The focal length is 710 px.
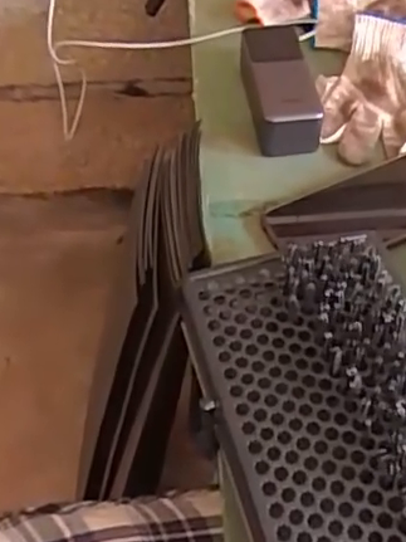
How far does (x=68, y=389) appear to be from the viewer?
3.957 ft

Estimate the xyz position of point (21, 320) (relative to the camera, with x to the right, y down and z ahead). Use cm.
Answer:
(-30.6, 7.8, 128.7)

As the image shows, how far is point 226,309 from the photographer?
466 millimetres

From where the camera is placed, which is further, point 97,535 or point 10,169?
point 10,169

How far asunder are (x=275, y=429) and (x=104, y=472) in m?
0.197

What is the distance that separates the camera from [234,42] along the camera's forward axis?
72.4 cm

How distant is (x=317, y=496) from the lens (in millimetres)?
394

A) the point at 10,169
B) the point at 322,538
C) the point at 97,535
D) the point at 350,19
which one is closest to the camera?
the point at 322,538

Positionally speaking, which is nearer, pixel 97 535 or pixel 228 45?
pixel 97 535

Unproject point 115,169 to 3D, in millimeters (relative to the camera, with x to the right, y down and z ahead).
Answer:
(-150, -178, 1242)

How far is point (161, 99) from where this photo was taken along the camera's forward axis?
1112 millimetres

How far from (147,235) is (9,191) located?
0.753 metres

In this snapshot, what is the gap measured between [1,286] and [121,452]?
32.51 inches

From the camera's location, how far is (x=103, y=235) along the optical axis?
135.1 cm

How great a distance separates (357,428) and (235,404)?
72 millimetres

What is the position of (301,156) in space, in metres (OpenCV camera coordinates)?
(0.088, -0.103, 0.625)

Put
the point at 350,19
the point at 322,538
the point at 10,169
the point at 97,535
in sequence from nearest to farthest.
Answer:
the point at 322,538 < the point at 97,535 < the point at 350,19 < the point at 10,169

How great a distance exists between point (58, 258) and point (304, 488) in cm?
102.1

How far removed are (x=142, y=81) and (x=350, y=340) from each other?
0.742m

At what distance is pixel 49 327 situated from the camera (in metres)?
1.281

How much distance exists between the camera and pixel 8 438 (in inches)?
45.94

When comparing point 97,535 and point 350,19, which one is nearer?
point 97,535

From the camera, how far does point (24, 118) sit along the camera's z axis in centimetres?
114.4
